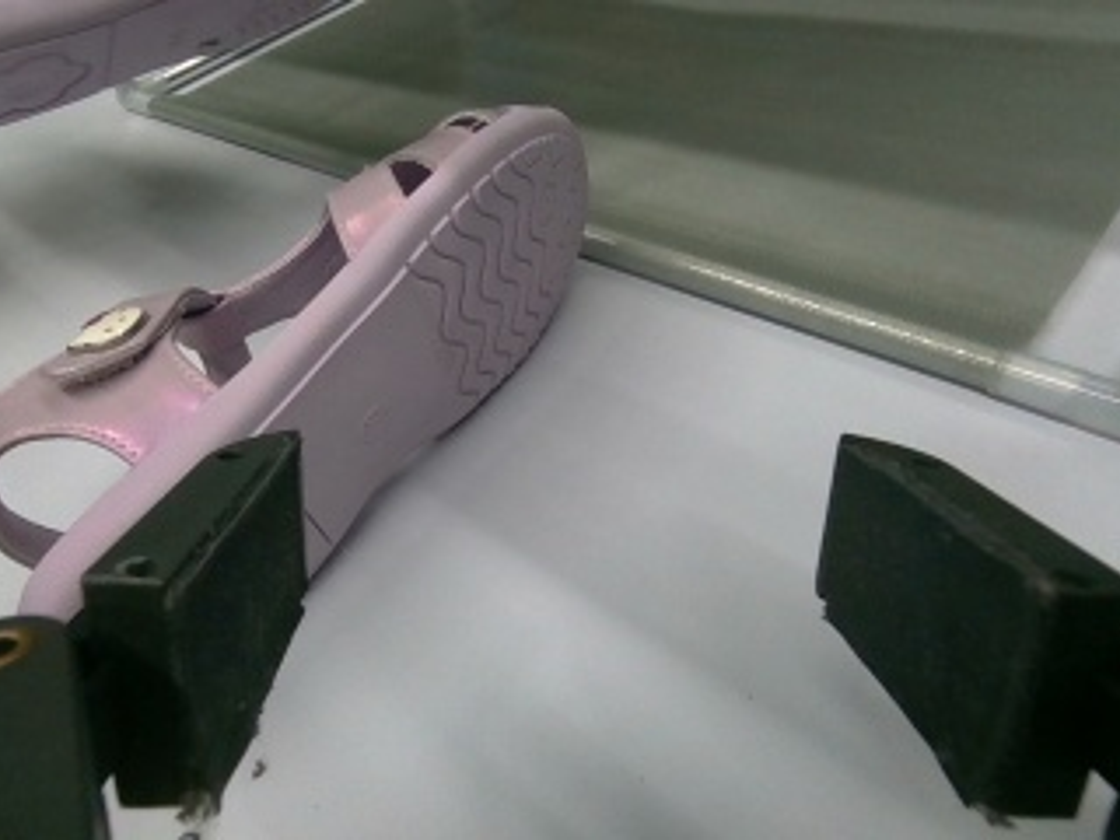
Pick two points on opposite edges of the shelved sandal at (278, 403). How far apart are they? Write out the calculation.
Actual size ≈ 16.2 cm
Edges: (12, 552), (580, 235)
Size in the image = √((580 - 12)² + (552 - 235)²) = 650 px
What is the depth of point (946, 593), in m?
0.077
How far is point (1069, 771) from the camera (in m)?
0.070
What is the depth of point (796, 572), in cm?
16.0
